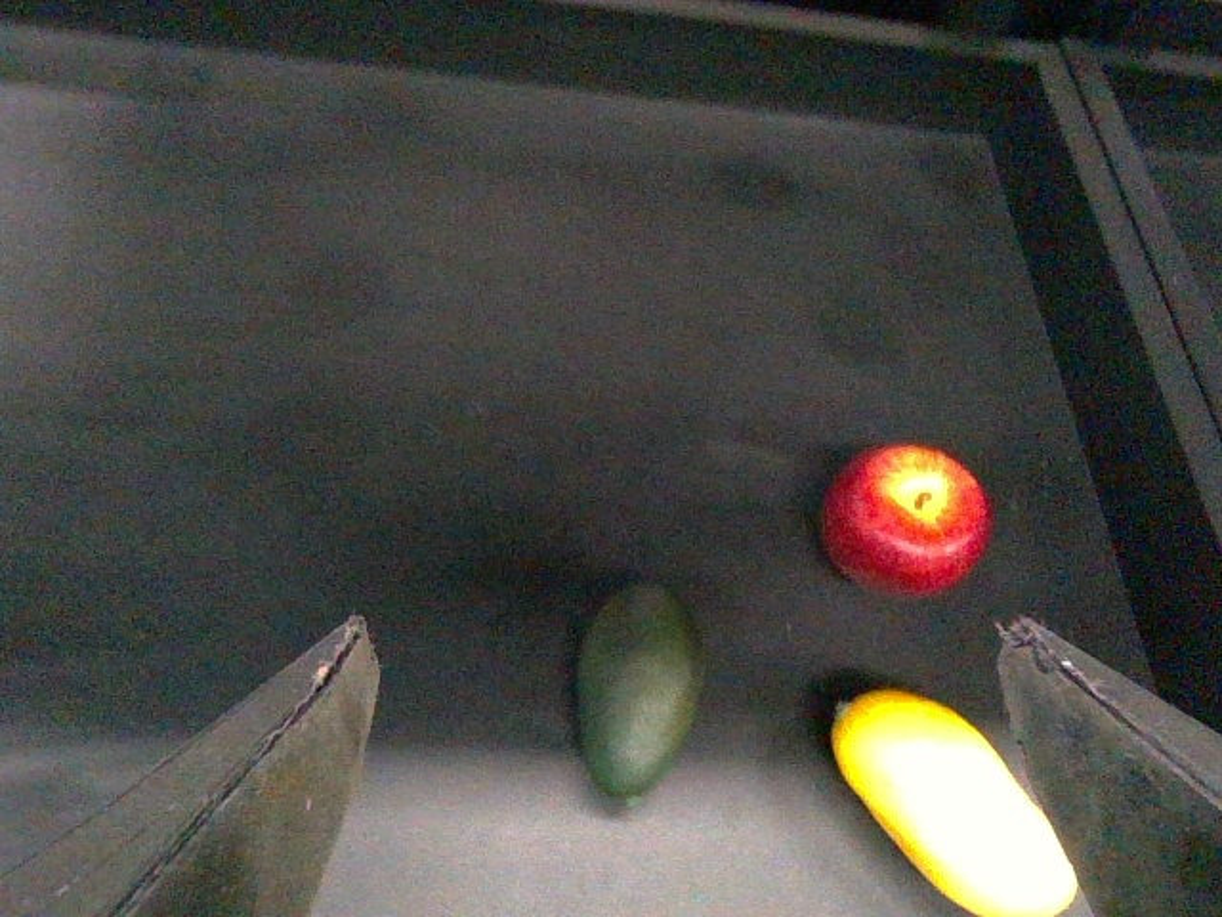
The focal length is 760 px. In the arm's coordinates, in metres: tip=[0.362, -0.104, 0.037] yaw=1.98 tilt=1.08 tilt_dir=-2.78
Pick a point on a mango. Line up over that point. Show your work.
Mango: pixel (953, 805)
Where the gripper would land: (567, 848)
Error right in the image ≈ 0.159 m
Error up in the image ≈ 0.015 m
Image right, in the arm's axes = (cos(yaw), sin(yaw)) = (cos(1.98), sin(1.98)) = (-0.398, 0.917)
Image up, in the arm's axes = (-sin(yaw), cos(yaw)) = (-0.917, -0.398)
Move = error right × image right + error up × image up = 0.159 × (-0.398, 0.917) + 0.015 × (-0.917, -0.398) = (-0.077, 0.140) m
New position = tip + move = (0.362, -0.104) + (-0.077, 0.140) = (0.285, 0.036) m
Distance to move = √((-0.077)² + 0.140²) = 0.160 m
Lined up before the move (within 0.02 m)? 0.160 ≥ 0.02, so no
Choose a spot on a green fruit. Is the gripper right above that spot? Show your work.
Green fruit: pixel (640, 690)
Where the gripper would land: (567, 848)
Error right in the image ≈ 0.026 m
Error up in the image ≈ 0.057 m
Image right, in the arm's axes = (cos(yaw), sin(yaw)) = (cos(1.98), sin(1.98)) = (-0.398, 0.917)
Image up, in the arm's axes = (-sin(yaw), cos(yaw)) = (-0.917, -0.398)
Move = error right × image right + error up × image up = 0.026 × (-0.398, 0.917) + 0.057 × (-0.917, -0.398) = (-0.063, 0.001) m
New position = tip + move = (0.362, -0.104) + (-0.063, 0.001) = (0.299, -0.103) m
Distance to move = √((-0.063)² + 0.001²) = 0.063 m
Lined up (within 0.02 m)? 0.063 ≥ 0.02, so no
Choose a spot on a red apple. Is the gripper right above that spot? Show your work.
Red apple: pixel (907, 518)
Where the gripper would land: (567, 848)
Error right in the image ≈ 0.152 m
Error up in the image ≈ 0.138 m
Image right, in the arm's axes = (cos(yaw), sin(yaw)) = (cos(1.98), sin(1.98)) = (-0.398, 0.917)
Image up, in the arm's axes = (-sin(yaw), cos(yaw)) = (-0.917, -0.398)
Move = error right × image right + error up × image up = 0.152 × (-0.398, 0.917) + 0.138 × (-0.917, -0.398) = (-0.187, 0.084) m
New position = tip + move = (0.362, -0.104) + (-0.187, 0.084) = (0.175, -0.020) m
Distance to move = √((-0.187)² + 0.084²) = 0.205 m
Lined up (within 0.02 m)? 0.205 ≥ 0.02, so no
